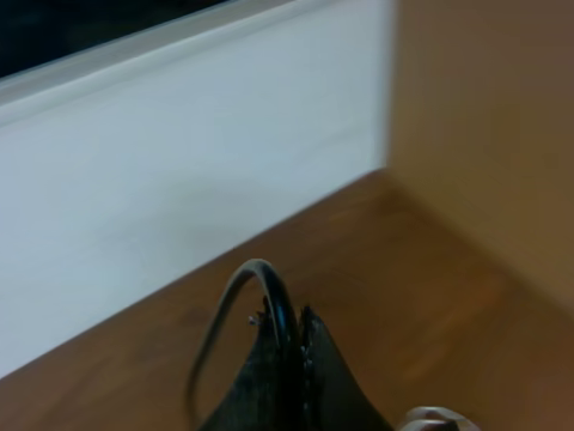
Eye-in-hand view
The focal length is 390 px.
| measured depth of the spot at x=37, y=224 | 49 centimeters |
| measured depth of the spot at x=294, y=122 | 62 centimeters |
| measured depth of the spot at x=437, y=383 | 51 centimeters |
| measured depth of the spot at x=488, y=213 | 62 centimeters |
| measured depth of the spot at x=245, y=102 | 55 centimeters |
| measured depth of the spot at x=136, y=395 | 55 centimeters |
